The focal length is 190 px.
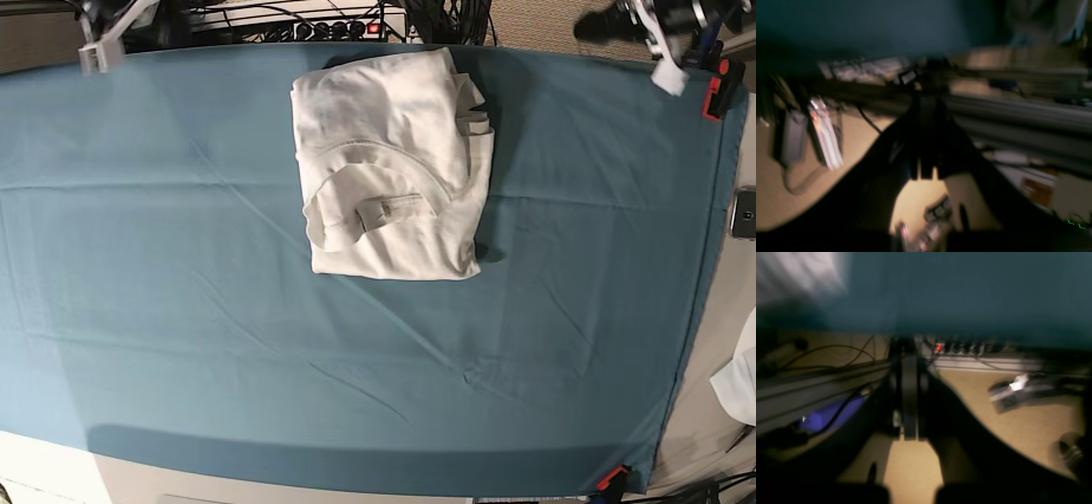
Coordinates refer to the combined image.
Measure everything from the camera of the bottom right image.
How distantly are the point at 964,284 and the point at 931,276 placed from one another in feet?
0.10

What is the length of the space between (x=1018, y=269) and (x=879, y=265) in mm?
119

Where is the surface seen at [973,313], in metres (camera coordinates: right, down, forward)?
(0.042, -0.056, 0.167)

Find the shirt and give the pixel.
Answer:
[760,283]

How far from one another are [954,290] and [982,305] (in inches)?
1.06

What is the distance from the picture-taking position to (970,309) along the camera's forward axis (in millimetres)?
167

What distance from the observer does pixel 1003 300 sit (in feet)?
0.52

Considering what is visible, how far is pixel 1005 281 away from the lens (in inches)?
6.11

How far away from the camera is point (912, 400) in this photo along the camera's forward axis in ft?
0.31

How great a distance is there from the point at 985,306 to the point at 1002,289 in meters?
0.02

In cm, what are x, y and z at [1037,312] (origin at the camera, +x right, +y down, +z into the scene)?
(9.1, -5.2, 15.7)

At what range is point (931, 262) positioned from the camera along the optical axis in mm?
163

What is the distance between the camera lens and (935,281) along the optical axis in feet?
0.55

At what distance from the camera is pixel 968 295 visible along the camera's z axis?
0.16 metres

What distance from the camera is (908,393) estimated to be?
0.09m
